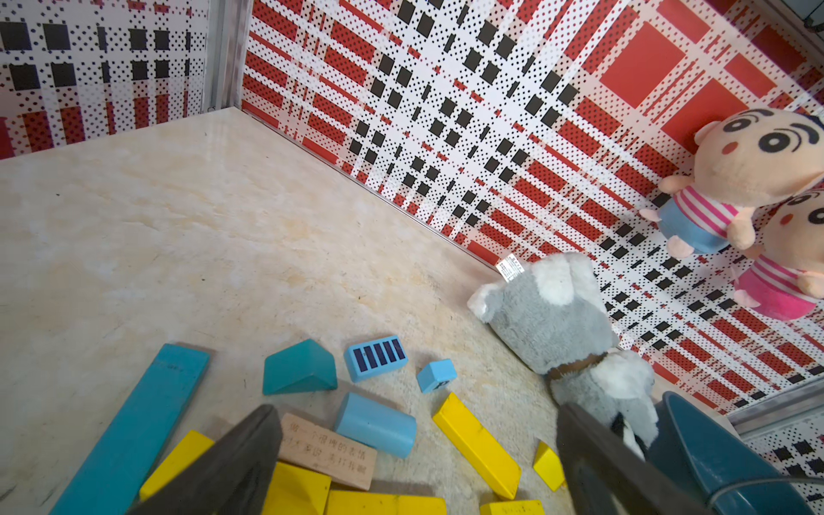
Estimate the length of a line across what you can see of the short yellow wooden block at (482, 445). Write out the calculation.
Actual size ≈ 3.2 cm
Endpoints: (466, 459), (493, 437)
Apparent size = √((493 − 466)² + (459 − 437)²) = 35 px
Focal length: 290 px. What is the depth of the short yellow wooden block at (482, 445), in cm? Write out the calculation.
Depth = focal length × actual size ÷ apparent size = 290 × 3.2 ÷ 35 = 26.5 cm
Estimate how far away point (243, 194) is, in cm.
35.1
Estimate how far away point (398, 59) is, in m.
0.435
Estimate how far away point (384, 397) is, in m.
0.268
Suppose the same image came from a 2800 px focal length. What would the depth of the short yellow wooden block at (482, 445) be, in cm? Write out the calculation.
Depth = focal length × actual size ÷ apparent size = 2800 × 3.2 ÷ 35 = 256.0 cm
